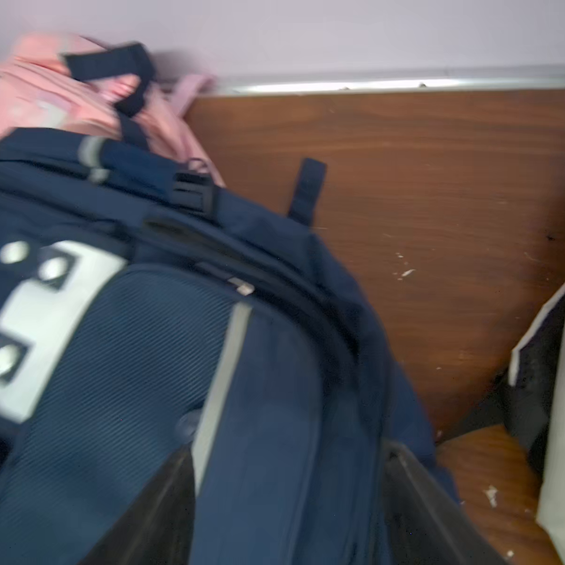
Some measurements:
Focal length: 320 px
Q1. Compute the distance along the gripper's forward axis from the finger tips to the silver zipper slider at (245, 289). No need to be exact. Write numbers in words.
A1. eleven centimetres

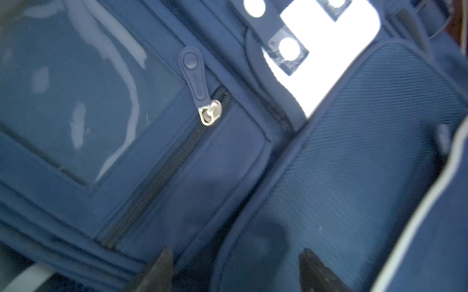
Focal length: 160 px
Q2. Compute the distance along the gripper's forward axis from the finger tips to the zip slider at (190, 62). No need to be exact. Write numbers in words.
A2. five centimetres

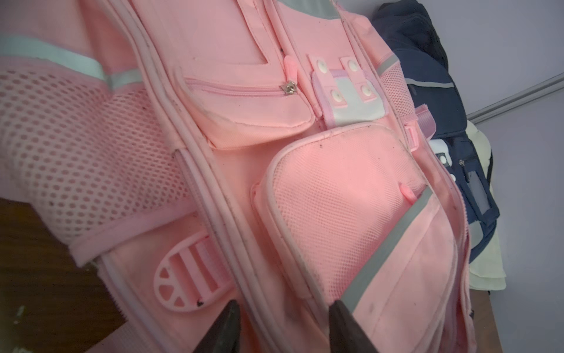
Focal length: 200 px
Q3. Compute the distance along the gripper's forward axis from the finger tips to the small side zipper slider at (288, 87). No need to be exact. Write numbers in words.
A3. eleven centimetres

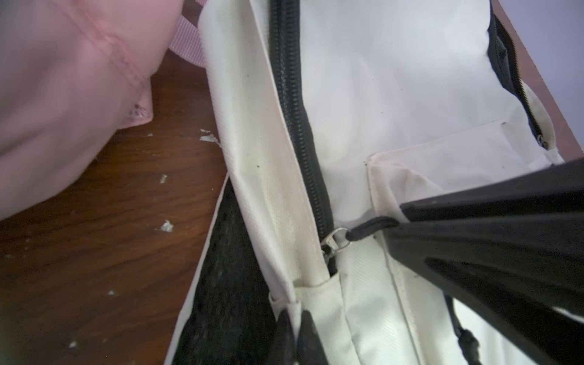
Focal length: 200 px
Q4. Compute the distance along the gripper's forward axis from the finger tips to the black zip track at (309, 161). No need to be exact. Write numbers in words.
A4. four centimetres

